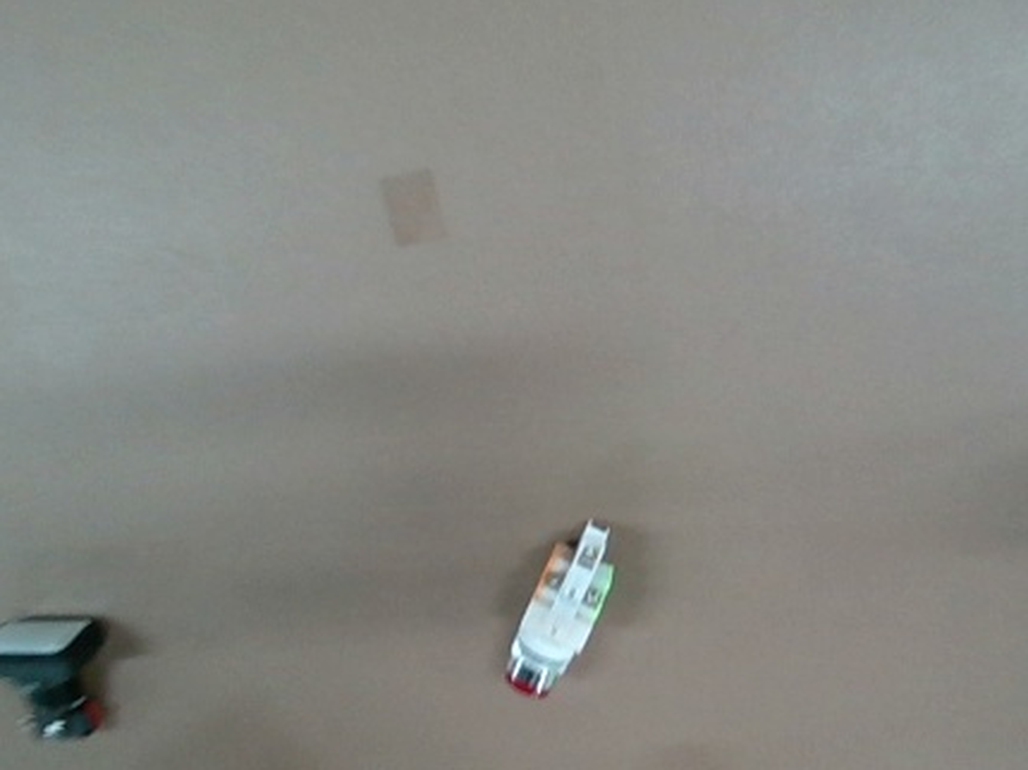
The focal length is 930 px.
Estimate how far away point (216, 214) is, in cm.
40.2
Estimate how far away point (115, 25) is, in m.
0.382
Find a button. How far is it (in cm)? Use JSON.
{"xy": [555, 618], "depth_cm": 41.2}
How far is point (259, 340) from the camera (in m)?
0.417
